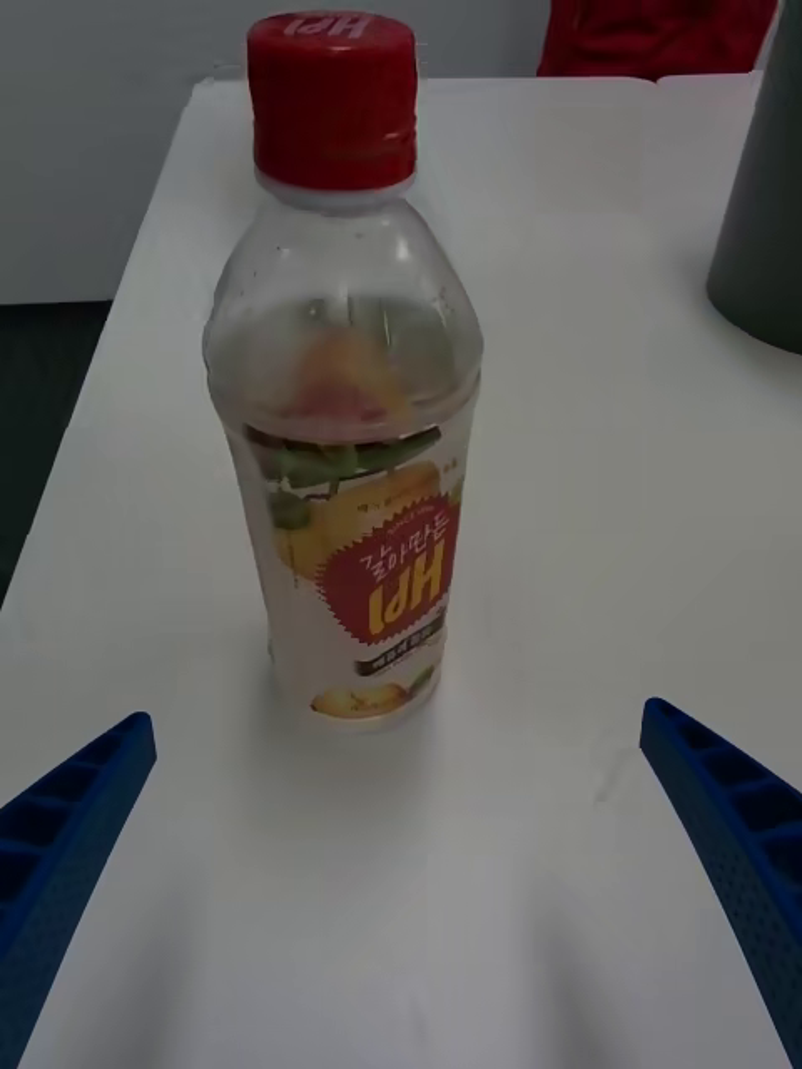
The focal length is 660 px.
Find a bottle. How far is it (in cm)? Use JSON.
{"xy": [343, 373], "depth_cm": 13.2}
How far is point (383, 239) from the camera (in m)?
0.127
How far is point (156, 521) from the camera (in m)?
0.310
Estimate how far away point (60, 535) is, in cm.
30.3
